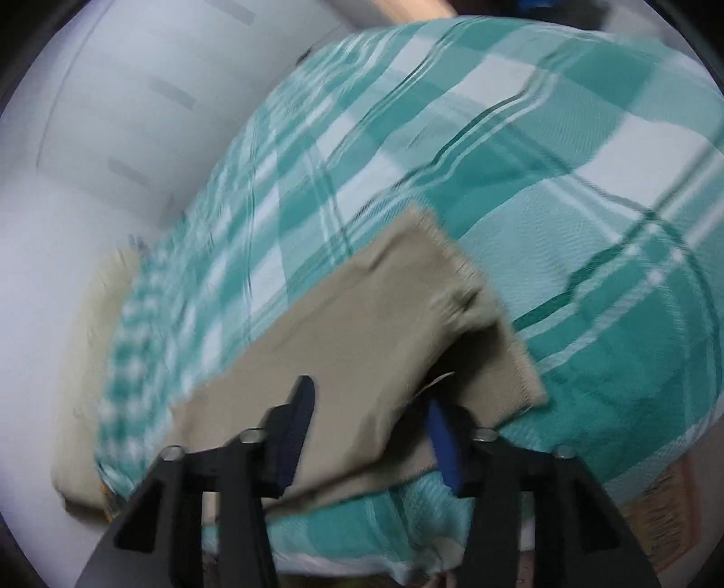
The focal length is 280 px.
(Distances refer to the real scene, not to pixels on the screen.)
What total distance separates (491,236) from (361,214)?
124mm

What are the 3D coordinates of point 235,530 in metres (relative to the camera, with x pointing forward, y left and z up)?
(0.042, 0.028, -0.048)

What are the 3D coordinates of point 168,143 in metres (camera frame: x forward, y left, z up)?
(1.512, 1.554, 1.333)

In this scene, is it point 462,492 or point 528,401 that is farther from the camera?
point 528,401

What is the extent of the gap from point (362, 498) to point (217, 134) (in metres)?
2.405

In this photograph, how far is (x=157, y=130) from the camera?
54.43 inches

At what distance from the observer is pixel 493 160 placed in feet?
0.523

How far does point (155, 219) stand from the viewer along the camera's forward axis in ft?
6.417

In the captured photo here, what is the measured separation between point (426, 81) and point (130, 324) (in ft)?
4.688

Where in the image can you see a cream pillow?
[91,343]

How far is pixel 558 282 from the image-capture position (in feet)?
0.388

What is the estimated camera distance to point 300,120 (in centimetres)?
46.8

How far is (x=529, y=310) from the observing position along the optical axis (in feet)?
0.417

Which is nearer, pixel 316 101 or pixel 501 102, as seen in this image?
pixel 501 102

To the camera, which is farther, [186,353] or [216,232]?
[216,232]

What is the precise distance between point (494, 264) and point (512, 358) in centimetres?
5.8

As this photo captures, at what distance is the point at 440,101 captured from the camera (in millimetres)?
207

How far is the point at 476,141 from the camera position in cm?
17.2
